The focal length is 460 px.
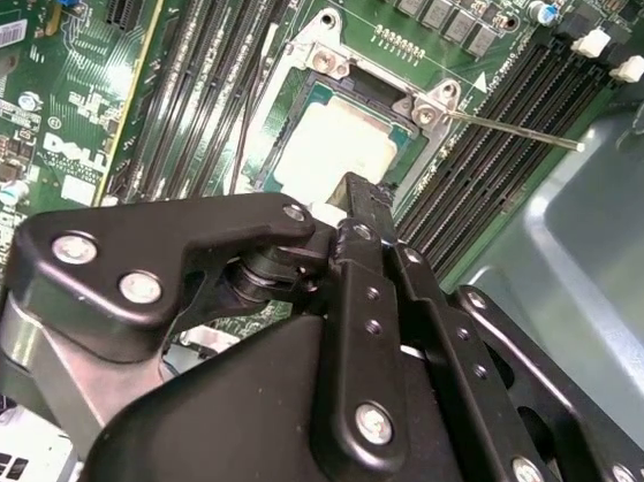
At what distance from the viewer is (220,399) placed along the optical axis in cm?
6.3

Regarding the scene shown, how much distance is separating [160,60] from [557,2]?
14.7 centimetres

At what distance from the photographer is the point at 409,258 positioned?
0.439 feet

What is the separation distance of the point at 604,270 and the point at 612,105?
0.238ft

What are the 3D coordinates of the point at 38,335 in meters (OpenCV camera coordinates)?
(-0.041, 0.014, 0.067)

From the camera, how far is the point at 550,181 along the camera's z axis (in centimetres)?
20.5

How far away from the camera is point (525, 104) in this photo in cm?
18.1

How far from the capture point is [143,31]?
169mm

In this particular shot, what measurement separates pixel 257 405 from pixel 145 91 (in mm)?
137

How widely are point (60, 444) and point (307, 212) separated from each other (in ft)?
0.747

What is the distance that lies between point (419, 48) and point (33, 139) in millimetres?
164

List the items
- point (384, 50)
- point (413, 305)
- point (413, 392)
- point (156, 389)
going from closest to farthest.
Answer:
point (156, 389) < point (413, 392) < point (413, 305) < point (384, 50)

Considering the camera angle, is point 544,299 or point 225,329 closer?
point 544,299

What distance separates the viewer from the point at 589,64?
163 mm

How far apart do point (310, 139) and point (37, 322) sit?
13.6cm

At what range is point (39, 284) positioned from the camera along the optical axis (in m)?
0.064

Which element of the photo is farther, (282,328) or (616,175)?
(616,175)

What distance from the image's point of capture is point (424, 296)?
11.4 centimetres

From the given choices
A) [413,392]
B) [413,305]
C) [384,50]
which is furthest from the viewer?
[384,50]

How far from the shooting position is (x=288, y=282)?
0.368ft

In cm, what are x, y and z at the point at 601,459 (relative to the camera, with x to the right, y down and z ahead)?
(5.2, 4.1, 8.4)

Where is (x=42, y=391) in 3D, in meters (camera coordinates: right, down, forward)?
(-0.042, 0.022, 0.068)

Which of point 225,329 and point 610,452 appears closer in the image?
point 610,452
